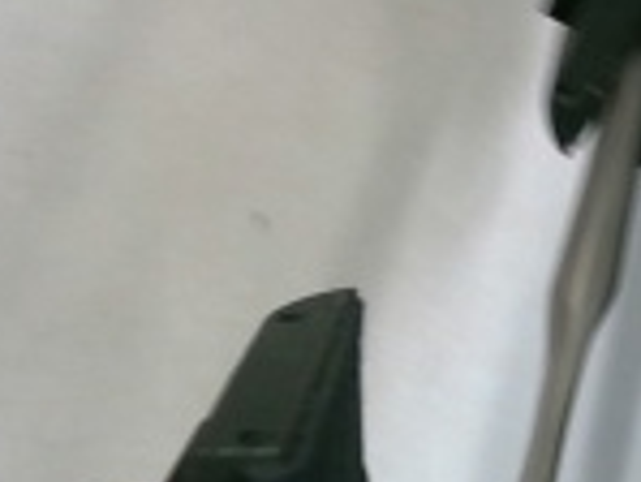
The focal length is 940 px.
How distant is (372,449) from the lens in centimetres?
18.9

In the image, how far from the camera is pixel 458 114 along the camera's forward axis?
20.9 centimetres

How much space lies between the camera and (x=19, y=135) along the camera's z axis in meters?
0.213

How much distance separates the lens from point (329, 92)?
212 millimetres

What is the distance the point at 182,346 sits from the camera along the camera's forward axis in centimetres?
19.7

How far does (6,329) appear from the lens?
7.89 inches

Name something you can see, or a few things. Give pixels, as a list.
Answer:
- utensil [582,268]

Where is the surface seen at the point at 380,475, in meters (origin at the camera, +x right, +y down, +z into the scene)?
(0.012, 0.048, 0.187)

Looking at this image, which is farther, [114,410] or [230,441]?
[114,410]

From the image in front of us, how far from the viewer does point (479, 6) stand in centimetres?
21.6

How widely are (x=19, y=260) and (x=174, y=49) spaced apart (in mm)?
56

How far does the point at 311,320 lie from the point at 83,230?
0.114 meters

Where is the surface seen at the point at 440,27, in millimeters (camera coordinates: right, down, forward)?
(28, -49, 215)

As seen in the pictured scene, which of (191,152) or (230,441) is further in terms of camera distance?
(191,152)

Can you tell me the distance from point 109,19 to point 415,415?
11.1 cm

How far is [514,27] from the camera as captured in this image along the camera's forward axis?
214 mm

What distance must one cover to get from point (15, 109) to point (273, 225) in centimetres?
6.1
